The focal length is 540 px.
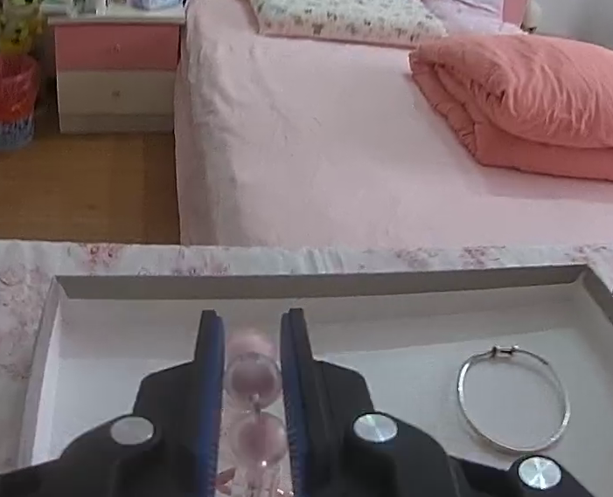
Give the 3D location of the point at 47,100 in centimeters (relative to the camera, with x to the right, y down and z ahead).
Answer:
(-97.5, -55.3, 181.0)

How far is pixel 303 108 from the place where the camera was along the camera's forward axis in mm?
1230

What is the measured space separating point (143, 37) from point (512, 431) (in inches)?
68.18

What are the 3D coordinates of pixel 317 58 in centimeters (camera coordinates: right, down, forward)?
(3.9, -54.6, 149.0)

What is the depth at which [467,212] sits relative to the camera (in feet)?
3.348

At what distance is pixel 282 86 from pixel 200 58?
295mm

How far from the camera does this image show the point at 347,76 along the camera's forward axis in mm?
1424

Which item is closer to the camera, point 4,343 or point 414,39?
point 4,343

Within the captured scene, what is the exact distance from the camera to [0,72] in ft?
5.171

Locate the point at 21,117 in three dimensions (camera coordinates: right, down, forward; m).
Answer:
(-0.970, -0.436, 1.612)

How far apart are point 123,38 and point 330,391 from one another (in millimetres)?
1809

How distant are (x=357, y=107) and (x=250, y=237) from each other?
58.1 centimetres

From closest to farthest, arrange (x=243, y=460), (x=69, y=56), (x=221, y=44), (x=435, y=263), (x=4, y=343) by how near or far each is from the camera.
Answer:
(x=243, y=460)
(x=4, y=343)
(x=435, y=263)
(x=221, y=44)
(x=69, y=56)

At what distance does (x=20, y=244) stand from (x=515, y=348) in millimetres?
308

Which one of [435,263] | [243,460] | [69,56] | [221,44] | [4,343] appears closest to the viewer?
[243,460]

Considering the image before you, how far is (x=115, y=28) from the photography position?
1.604m

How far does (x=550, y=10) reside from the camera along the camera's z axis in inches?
90.90

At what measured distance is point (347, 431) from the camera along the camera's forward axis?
0.081m

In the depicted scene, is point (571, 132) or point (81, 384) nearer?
point (81, 384)

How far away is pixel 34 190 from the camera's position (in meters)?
1.521

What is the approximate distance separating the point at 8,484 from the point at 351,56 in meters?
1.625

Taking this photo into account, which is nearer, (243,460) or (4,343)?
(243,460)

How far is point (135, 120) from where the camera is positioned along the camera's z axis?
6.022 feet
